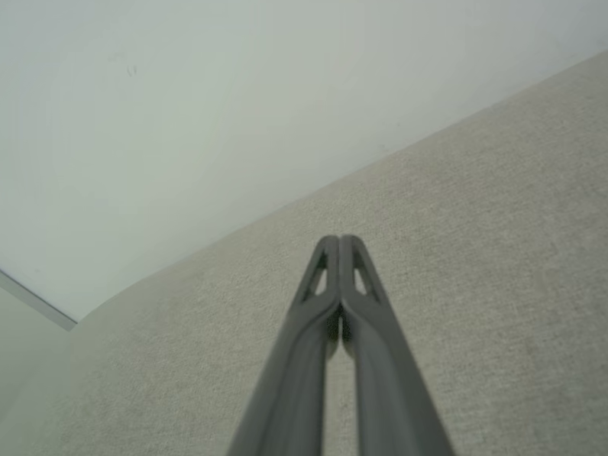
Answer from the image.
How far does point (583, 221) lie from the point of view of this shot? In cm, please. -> about 20.0 cm
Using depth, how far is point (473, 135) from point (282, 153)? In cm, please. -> about 35.9 cm
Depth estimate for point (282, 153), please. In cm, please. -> about 64.3 cm
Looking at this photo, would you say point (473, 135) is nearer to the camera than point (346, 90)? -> yes
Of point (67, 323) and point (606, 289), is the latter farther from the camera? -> no
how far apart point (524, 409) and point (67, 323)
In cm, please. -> about 120.8 cm
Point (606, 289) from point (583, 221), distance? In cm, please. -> about 5.1 cm
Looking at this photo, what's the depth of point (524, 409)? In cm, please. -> about 15.3 cm
